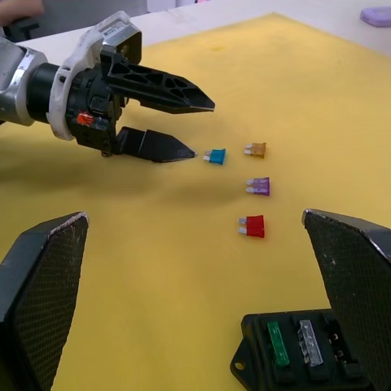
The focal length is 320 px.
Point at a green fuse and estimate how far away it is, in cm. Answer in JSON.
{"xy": [276, 343], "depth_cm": 16.0}
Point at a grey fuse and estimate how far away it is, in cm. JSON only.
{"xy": [308, 338], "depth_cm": 15.9}
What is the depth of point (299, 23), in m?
0.52
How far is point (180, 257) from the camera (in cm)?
22.2
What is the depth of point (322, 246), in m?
0.10
